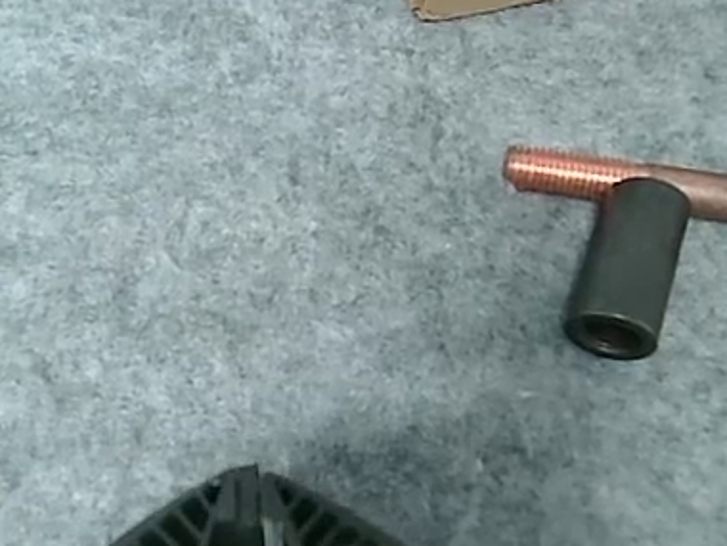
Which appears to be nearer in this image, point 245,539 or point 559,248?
point 245,539

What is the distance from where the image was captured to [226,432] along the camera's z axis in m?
0.148

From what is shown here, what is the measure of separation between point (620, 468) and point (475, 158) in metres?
0.065

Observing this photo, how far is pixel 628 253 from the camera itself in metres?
0.156

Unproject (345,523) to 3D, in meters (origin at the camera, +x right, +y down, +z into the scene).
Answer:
(-0.002, 0.033, 0.112)

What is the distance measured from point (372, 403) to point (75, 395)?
52mm

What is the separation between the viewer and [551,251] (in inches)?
6.67

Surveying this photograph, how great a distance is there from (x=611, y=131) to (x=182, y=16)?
0.090m

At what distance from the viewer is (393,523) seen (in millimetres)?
146

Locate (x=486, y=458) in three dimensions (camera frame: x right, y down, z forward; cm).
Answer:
(2.2, 3.2, 15.2)

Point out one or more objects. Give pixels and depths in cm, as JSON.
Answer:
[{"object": "bolt", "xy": [691, 190], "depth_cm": 16.7}, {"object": "sleeve", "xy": [626, 267], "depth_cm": 15.4}]

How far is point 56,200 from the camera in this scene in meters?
0.162

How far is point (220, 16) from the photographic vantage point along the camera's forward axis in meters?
0.184

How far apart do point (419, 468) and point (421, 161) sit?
6.1 centimetres

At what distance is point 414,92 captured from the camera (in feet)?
0.594

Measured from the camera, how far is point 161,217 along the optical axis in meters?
0.163

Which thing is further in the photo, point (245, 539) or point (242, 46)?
point (242, 46)
